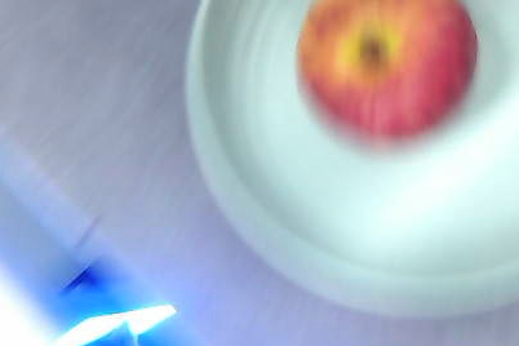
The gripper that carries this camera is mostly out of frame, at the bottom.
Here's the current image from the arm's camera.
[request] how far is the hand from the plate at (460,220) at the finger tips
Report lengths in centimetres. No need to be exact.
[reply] Distance is 15 centimetres.
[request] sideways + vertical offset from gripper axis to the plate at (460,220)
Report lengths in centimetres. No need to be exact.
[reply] It's 6 centimetres to the right and 2 centimetres down.
